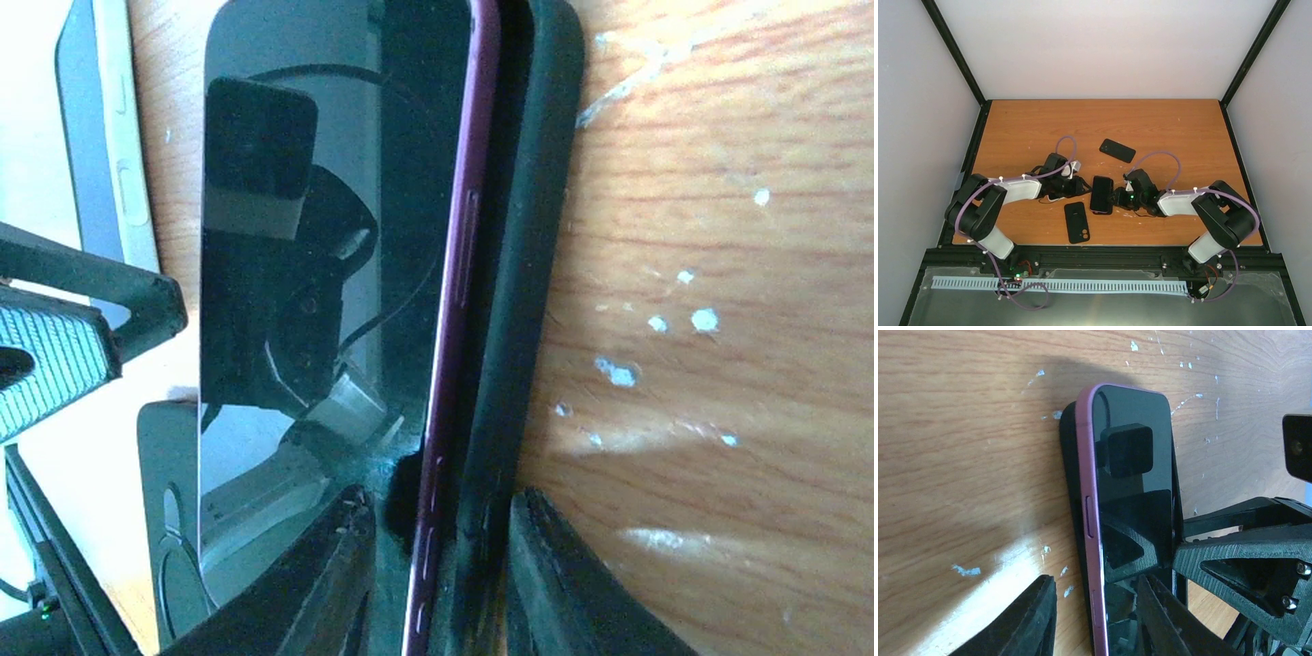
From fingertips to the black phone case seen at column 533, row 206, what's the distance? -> 5.4 cm
